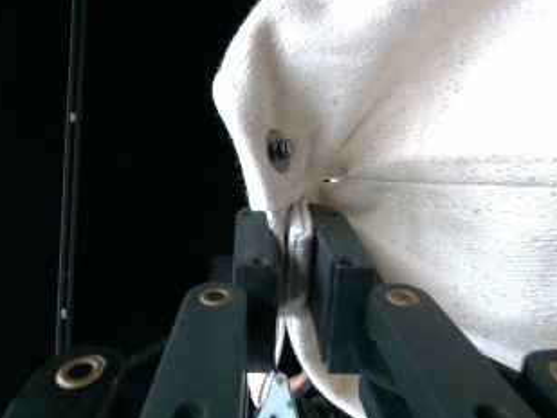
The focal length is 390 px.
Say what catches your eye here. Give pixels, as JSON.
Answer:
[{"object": "small metal eyelet", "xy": [280, 150]}]

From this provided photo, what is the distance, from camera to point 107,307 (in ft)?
3.553

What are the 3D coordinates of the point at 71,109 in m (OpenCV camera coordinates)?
(-0.560, -0.270, 1.021)

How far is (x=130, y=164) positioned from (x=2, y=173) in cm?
32.1

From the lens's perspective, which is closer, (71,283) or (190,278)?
(71,283)

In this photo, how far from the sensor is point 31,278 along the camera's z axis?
999mm

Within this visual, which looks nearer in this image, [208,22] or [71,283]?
[71,283]

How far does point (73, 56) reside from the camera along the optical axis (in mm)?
1018

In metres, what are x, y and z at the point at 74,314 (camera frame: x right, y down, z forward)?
(-0.563, 0.291, 1.042)

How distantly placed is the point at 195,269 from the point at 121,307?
239mm

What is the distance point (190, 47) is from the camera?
1.175 m

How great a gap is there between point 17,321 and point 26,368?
13.1 cm

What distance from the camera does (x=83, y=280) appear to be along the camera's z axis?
1.050 meters

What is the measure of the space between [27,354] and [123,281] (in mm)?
304

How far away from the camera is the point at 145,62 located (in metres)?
1.113

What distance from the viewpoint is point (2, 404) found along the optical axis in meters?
0.979

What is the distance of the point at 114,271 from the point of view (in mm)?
1089

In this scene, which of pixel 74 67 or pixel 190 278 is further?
pixel 190 278
